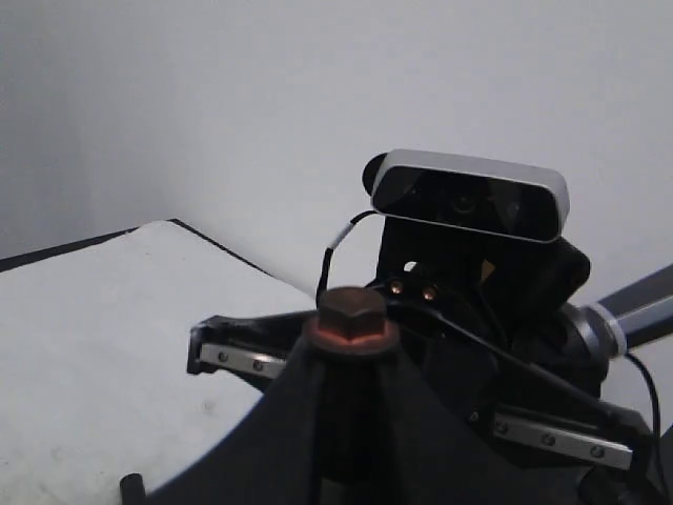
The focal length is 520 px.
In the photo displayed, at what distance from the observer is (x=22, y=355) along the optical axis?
49.7 centimetres

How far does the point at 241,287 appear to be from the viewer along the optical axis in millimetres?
754

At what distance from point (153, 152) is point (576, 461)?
84.5 cm

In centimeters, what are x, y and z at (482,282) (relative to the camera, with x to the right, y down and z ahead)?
(6.2, 2.3, 22.4)

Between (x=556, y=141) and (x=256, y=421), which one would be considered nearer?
(x=256, y=421)

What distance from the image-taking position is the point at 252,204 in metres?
0.831

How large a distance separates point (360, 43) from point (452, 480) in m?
0.679

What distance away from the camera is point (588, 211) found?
63.6 centimetres

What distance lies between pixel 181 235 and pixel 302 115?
0.276 meters

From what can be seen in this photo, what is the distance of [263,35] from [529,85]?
0.367 meters

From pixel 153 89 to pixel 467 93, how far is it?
0.503 meters

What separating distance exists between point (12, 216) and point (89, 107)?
0.344 meters

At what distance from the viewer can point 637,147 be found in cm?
59.9

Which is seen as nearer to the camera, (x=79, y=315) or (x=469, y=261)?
(x=469, y=261)

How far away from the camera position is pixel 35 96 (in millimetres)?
954

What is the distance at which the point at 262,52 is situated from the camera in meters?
0.746

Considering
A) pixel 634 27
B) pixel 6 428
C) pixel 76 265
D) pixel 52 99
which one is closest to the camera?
pixel 6 428

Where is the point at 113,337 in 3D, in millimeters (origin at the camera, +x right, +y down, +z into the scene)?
(-242, 116, 565)

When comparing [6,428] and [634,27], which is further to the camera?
[634,27]

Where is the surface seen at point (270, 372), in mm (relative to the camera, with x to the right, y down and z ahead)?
(-25, 53, 193)

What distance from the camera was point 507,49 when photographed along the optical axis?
0.620 meters

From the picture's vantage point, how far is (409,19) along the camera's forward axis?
651 millimetres

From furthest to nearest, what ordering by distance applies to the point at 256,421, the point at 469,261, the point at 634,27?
1. the point at 634,27
2. the point at 469,261
3. the point at 256,421
